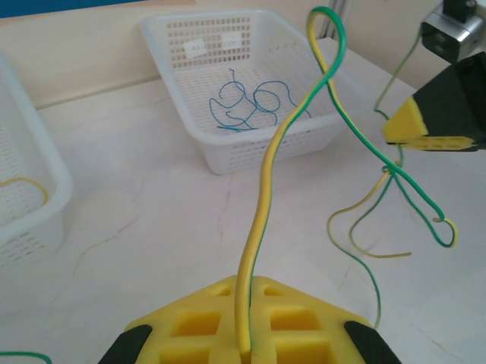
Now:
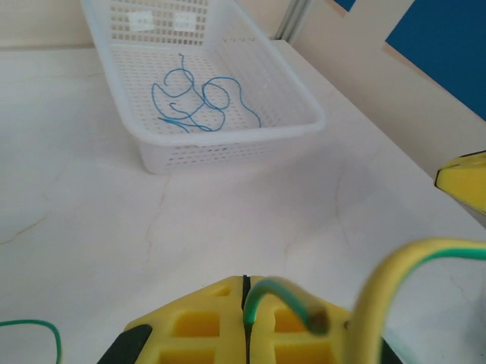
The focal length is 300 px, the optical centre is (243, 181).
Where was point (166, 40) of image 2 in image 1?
[218, 60]
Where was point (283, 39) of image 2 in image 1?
[328, 36]
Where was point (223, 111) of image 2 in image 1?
[275, 112]
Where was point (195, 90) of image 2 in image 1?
[247, 98]
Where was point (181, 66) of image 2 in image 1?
[233, 79]
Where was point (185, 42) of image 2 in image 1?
[234, 58]
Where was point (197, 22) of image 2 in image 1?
[243, 38]
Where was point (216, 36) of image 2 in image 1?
[260, 46]
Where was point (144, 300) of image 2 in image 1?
hidden
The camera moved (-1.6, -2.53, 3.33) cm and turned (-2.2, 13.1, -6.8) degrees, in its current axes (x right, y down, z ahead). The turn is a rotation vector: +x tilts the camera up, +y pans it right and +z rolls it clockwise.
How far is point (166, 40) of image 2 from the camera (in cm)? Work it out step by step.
In image 1: (218, 60)
Lens distortion: small
With the camera's turn undone = (218, 60) rotated by (2.2, -13.1, 6.8) degrees = (162, 35)
Shift in y = 35 - 40 = -5 px, too small to triangulate
Depth by eye ~ 53.2 cm
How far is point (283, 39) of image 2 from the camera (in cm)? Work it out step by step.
In image 1: (328, 36)
Lens distortion: small
With the camera's turn undone = (328, 36) rotated by (2.2, -13.1, 6.8) degrees = (275, 35)
Shift in x = 275 - 283 = -8 px, too small to triangulate
Depth by eye ~ 79.1 cm
